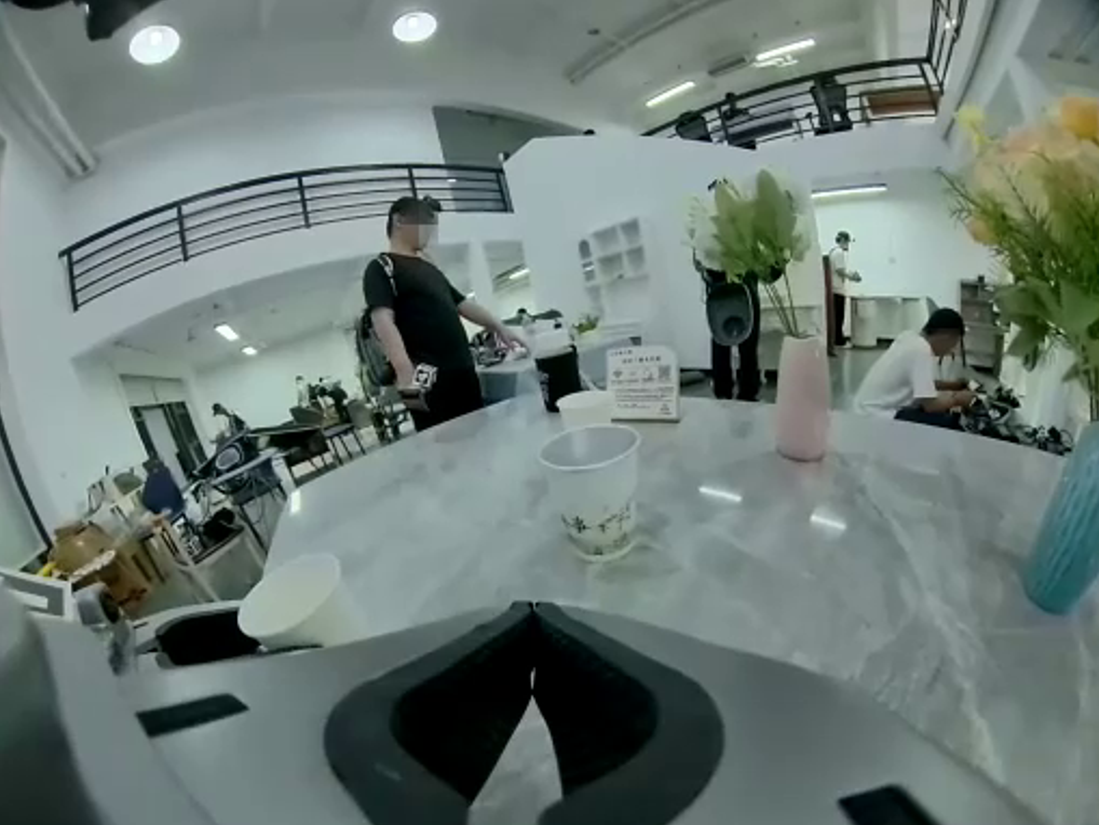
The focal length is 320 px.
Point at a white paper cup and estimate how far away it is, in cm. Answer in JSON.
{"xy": [581, 409], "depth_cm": 38.3}
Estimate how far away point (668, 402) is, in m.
0.465
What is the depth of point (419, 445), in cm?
64.4
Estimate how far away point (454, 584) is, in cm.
24.8
